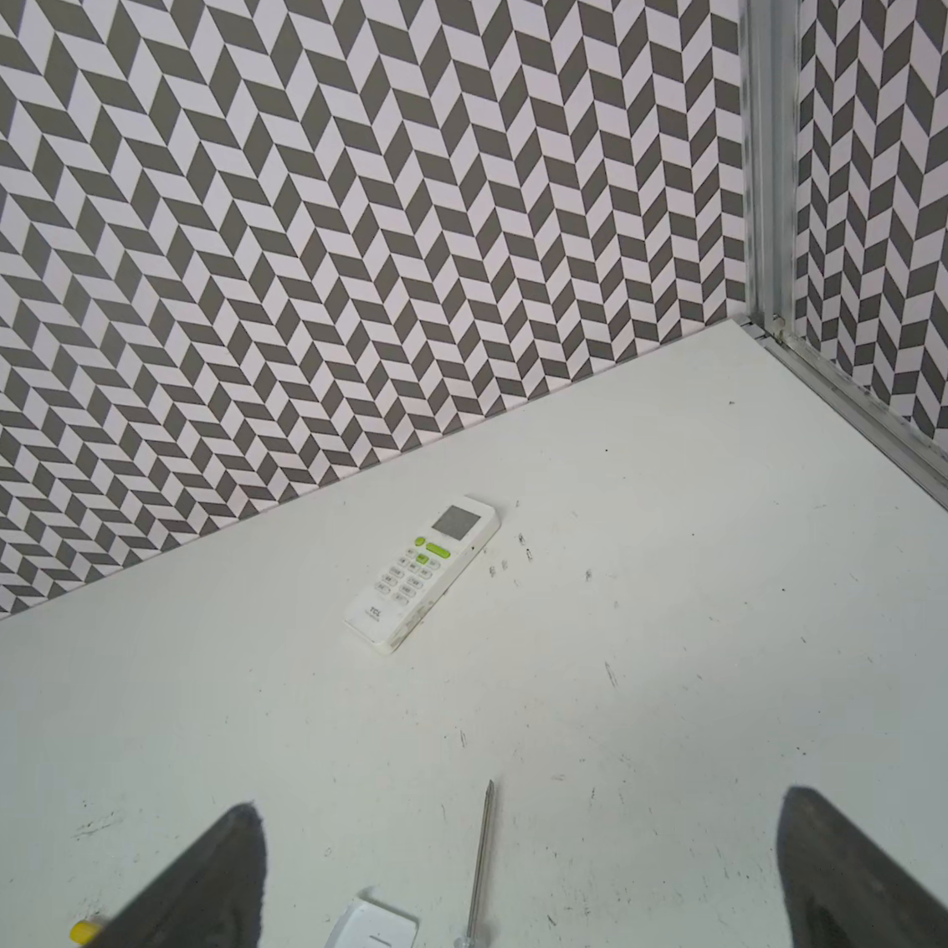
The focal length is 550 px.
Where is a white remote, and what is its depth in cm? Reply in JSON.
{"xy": [414, 578], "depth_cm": 43.1}
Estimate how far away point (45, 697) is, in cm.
49.6
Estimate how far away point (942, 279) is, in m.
0.371
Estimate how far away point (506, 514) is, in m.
0.464
